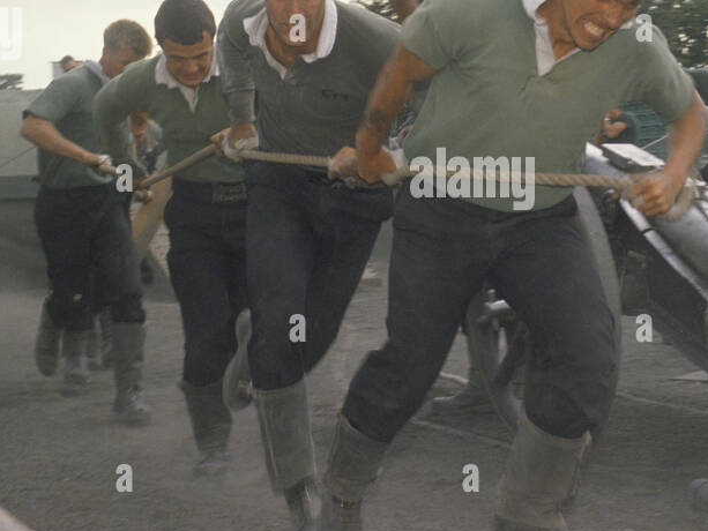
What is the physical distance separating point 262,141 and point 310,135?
0.21m

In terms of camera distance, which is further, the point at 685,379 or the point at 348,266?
the point at 685,379

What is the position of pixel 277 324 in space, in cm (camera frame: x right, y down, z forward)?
(-23, 18, 402)

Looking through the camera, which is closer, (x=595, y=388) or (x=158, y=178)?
(x=595, y=388)

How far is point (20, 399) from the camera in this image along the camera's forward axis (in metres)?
6.99

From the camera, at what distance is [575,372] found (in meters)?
3.47

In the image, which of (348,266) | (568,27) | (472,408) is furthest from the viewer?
(472,408)

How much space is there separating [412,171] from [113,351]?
3.12 metres

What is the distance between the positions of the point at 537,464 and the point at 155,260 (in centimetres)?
808

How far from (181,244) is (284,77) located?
0.90 meters

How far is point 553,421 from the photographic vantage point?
3.52 metres

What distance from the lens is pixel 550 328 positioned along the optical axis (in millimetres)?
3490

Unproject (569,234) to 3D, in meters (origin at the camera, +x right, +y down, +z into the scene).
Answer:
(0.60, -0.09, 3.64)

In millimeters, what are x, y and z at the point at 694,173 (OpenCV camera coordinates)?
(1308, -352, 4970)

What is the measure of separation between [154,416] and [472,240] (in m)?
3.17

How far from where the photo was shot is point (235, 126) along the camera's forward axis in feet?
14.6

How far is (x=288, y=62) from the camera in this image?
13.8ft

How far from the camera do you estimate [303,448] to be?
4163 mm

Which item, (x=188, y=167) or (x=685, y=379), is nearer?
(x=188, y=167)

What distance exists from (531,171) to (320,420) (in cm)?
275

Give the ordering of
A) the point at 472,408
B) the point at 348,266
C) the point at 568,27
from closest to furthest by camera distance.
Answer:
the point at 568,27
the point at 348,266
the point at 472,408

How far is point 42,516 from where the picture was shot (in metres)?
4.56

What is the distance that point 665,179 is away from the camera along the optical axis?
3.44m
